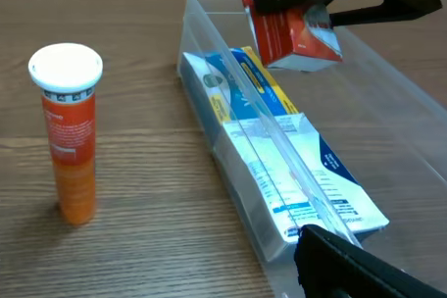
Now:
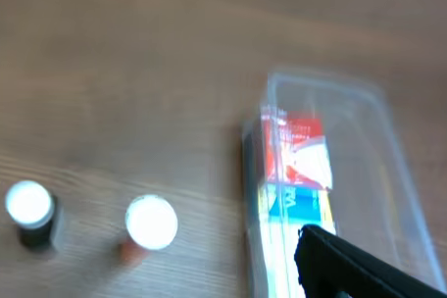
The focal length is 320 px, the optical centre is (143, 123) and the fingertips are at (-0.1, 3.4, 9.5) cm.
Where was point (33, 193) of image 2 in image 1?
out of view
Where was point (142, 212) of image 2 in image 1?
[54, 53]
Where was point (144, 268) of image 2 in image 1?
[99, 221]
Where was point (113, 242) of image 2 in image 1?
[49, 202]
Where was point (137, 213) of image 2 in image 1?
[44, 57]
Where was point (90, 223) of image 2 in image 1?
[15, 189]
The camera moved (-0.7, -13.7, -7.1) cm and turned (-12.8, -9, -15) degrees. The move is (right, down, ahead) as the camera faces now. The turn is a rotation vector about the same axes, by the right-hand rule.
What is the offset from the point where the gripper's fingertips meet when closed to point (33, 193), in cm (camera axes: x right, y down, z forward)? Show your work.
Match in image 1: out of view, so can't triangulate
Estimated depth ≈ 23.7 cm
Right of the camera = (x − centre x) × depth ÷ focal length = (33 − 143) × 23.7 ÷ 320 = -8.1 cm
Down from the camera = (y − centre y) × depth ÷ focal length = (193 − 123) × 23.7 ÷ 320 = 5.2 cm
From the fingertips = (right, down, depth) − fingertips = (-8.1, 5.2, 23.7) − (-0.1, 3.4, 9.5) = (-8.0, 1.8, 14.2) cm
Between the fingers? no
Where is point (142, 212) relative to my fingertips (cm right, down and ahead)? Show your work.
Match in image 1: (54, 53)
Lens distortion: small
Corrected for the turn = (54, 53) rotated by (12.8, 9, 15) degrees = (133, -39)
Shift in y = -39 − 212 = -251 px
Pixels from centre = -39 − 123 = -162 px
Depth = (focal length × move down − pixels from centre × move ahead) ÷ shift = (320 × (-13.7) − (-162) × (-7.1)) ÷ (-251) = (-4384 − 1150.2) ÷ (-251) = -5534.2 ÷ (-251) = 22.0 cm
Right of the camera = (x − centre x) × depth ÷ focal length = (142 − 143) × 22.0 ÷ 320 = -0.1 cm
Down from the camera = (y − centre y) × depth ÷ focal length = (212 − 123) × 22.0 ÷ 320 = 6.1 cm
From the fingertips = (right, down, depth) − fingertips = (-0.1, 6.1, 22.0) − (-0.1, 3.4, 9.5) = (0.0, 2.7, 12.5) cm
Between the fingers? no
